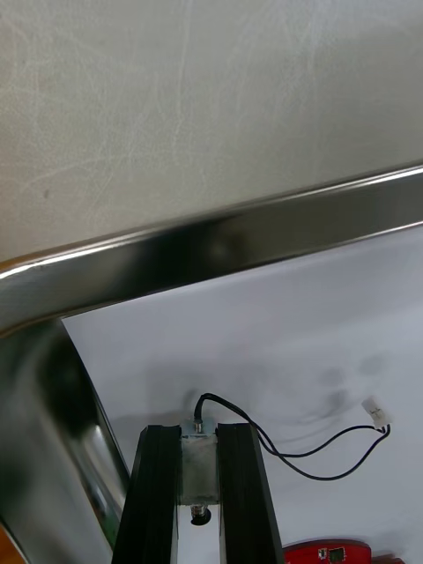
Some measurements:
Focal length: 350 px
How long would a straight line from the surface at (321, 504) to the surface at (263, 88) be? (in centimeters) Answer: Estimated: 14.4 centimeters.
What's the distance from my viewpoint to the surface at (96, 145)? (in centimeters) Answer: It's roughly 8.1 centimeters from the lens.
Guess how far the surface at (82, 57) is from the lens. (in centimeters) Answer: 7.5 centimeters from the camera.
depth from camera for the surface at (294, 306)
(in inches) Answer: 4.0 inches from the camera.
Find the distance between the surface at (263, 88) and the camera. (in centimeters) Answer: 8.2 centimeters or so.
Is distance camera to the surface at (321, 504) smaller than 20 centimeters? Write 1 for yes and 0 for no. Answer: 1
